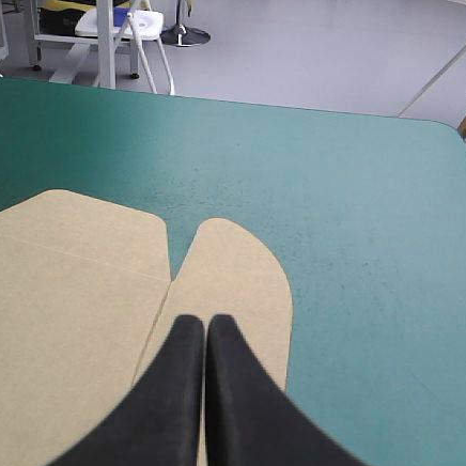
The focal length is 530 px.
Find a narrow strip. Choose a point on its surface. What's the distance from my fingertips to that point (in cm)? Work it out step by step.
Where the fingertips would meet: pixel (204, 352), depth ≈ 12.2 cm
Narrow strip: pixel (232, 272), depth ≈ 45.4 cm
Ahead = object depth - fingertip depth = 45.4 - 12.2 = 33.2 cm
Right of the fingertips ≈ 2.8 cm
Down from the fingertips ≈ 1.8 cm
Straight-line distance = √(ahead² + right² + down²) = √(33.2² + 2.8² + 1.8²) = 33.4 cm
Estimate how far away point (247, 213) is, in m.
0.54
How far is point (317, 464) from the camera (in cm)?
6.6
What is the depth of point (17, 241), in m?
0.47
